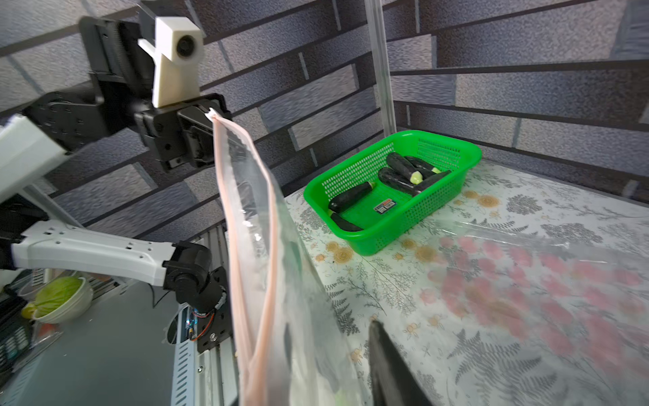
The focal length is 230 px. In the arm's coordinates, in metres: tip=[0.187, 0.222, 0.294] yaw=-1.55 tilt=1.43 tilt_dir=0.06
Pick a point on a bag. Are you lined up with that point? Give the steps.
Bag: pixel (294, 362)
Spot straight below the gripper: below the picture
Gap right in the picture ~ -0.009 m
Gap up in the picture ~ -0.015 m (as if seen from straight overhead; perspective puts the point's pixel above the landing spot)
Picture right, in the arm's axes = (cos(yaw), sin(yaw)) = (cos(-1.55), sin(-1.55)) = (0.021, -1.000)
Picture up, in the arm's axes = (-sin(yaw), cos(yaw)) = (1.000, 0.021)
Move = gap right * picture right + gap up * picture up = -0.009 * (0.021, -1.000) + (-0.015) * (1.000, 0.021) = (-0.015, 0.009) m
New position = tip + move = (0.187, 0.222) + (-0.015, 0.009) = (0.172, 0.231) m
Length of the move = sqrt((-0.015)**2 + 0.009**2) = 0.017 m
Lined up (within 0.02 m)? 0.017 < 0.02, so yes
